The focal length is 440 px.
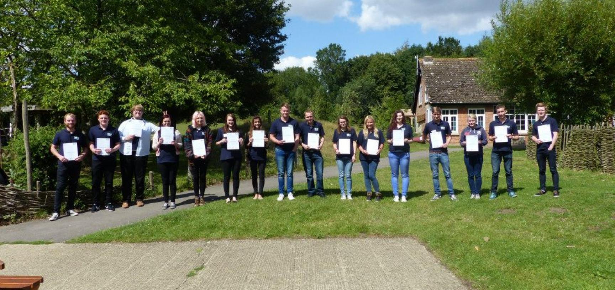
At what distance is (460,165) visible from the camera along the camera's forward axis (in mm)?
18078

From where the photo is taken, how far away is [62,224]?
827 centimetres

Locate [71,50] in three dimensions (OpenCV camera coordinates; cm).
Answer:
(-698, -280, 1289)

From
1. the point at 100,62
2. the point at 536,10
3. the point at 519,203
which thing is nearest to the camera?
the point at 519,203

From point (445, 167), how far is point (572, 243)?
357 centimetres

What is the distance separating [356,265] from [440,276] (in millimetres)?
1017

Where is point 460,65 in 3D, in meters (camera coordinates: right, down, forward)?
(13.59, -7.06, 38.72)

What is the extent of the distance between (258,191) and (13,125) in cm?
1154

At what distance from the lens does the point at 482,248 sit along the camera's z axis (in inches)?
232

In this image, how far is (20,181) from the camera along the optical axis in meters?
9.59

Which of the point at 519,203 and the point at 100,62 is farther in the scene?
the point at 100,62

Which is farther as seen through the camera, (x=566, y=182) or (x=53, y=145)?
(x=566, y=182)

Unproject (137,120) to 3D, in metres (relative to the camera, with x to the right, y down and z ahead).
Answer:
(-3.70, -0.53, 9.53)

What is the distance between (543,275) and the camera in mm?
4836

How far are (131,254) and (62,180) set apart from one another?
12.2ft

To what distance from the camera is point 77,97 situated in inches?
498

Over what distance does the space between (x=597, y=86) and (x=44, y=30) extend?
24053 millimetres

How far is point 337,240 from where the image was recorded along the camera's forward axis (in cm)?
666

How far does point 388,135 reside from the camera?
937 centimetres

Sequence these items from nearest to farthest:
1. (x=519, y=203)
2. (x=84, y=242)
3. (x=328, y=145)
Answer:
(x=84, y=242) < (x=519, y=203) < (x=328, y=145)

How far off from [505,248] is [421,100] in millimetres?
37027

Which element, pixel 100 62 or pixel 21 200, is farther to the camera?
pixel 100 62

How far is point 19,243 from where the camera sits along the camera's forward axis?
22.8 ft
